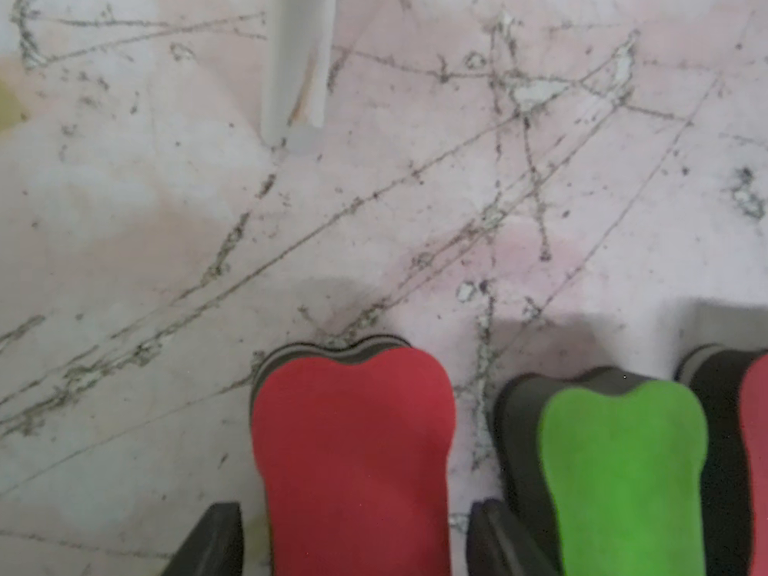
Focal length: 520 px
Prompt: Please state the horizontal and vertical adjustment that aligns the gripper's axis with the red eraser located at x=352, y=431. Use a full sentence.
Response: Aligning the claw with the red eraser in the tool frame takes 0.1 cm left and 1.8 cm up.

